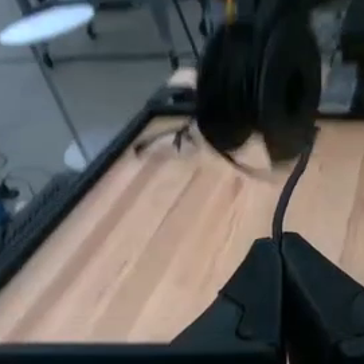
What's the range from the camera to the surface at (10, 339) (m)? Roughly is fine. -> Approximately 0.48 m.
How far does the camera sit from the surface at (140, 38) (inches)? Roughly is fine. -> Roughly 144 in.
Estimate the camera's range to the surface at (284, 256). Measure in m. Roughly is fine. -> The depth is 0.09 m.
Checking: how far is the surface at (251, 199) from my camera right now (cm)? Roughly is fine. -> Roughly 55 cm.
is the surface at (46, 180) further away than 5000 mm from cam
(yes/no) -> No.
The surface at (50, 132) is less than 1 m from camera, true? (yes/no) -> No.
